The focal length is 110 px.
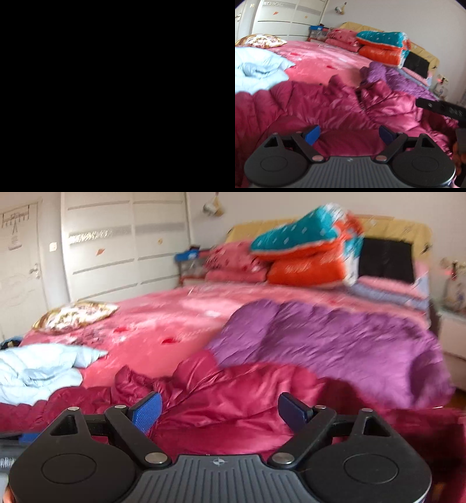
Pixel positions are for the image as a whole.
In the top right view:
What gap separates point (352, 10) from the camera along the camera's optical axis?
61.26 inches

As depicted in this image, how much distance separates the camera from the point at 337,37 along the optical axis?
1.376 metres

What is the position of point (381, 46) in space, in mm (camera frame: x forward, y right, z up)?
(1087, 354, 626)

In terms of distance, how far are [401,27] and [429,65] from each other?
76.8 cm

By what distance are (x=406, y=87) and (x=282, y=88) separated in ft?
1.471

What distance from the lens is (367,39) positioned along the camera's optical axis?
3.787ft

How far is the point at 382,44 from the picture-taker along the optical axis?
104.6 centimetres

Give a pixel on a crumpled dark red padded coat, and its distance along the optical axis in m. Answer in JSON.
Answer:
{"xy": [324, 110], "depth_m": 0.195}

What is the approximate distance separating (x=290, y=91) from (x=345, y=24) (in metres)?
2.069

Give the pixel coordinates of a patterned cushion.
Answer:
(263, 40)

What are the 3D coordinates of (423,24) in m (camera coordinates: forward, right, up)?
(1.063, 1.154, 1.205)

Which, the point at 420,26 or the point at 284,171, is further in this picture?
the point at 420,26

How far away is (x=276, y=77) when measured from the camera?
0.215 metres

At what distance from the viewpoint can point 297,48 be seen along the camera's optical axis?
68.3cm

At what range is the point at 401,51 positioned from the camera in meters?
1.038

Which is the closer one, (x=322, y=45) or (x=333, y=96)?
(x=333, y=96)

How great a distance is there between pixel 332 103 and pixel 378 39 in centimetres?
115.6

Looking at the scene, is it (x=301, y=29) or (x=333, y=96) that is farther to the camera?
(x=301, y=29)

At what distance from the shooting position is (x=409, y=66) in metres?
1.114
